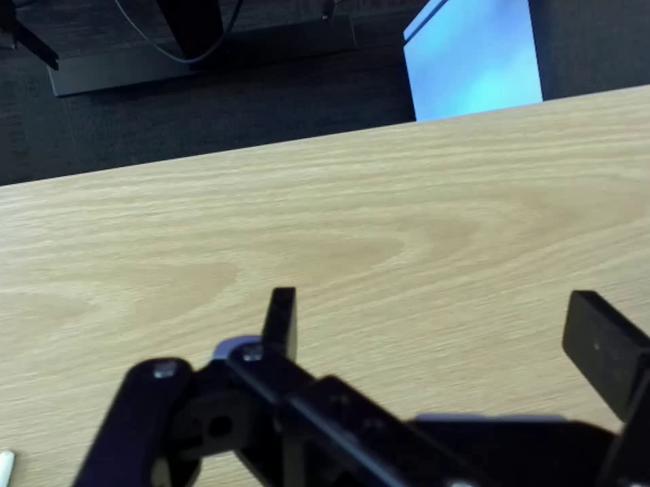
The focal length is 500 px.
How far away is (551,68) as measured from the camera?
2.062ft

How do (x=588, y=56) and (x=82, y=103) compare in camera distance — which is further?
(x=82, y=103)

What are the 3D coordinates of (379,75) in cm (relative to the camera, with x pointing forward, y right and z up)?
(115.3, 12.7, 39.1)

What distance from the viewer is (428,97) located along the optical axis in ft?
3.504

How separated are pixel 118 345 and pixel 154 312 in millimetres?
35

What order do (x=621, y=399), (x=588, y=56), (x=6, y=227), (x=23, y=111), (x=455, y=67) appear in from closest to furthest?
1. (x=621, y=399)
2. (x=6, y=227)
3. (x=588, y=56)
4. (x=455, y=67)
5. (x=23, y=111)

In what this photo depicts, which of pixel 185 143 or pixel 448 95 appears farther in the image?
pixel 185 143

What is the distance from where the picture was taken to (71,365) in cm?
36.5

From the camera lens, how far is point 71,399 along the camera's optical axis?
0.367 metres

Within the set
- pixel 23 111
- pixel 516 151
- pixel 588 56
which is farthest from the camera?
pixel 23 111

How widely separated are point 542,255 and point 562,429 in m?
0.347

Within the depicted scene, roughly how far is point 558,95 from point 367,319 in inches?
17.04

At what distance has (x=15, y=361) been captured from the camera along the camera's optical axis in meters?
0.360

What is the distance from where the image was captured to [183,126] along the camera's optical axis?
3.660ft

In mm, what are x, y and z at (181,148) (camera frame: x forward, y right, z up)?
(1122, -320, 212)

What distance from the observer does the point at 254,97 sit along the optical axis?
1.123 metres

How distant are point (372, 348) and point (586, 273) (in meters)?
0.196

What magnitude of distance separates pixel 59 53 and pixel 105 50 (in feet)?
0.301

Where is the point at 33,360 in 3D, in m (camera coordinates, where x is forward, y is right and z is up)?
(0.361, -0.207, -0.083)

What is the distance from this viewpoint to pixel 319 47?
1098 mm

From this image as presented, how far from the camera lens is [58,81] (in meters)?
1.041

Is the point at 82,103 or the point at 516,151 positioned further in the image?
the point at 82,103

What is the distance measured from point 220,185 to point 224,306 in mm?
90
